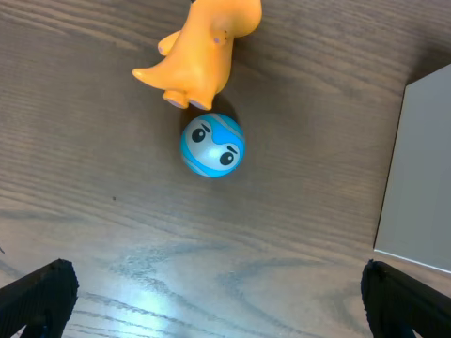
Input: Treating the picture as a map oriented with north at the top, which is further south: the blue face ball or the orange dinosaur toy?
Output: the blue face ball
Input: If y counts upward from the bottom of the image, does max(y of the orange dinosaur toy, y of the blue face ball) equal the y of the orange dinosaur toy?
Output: yes
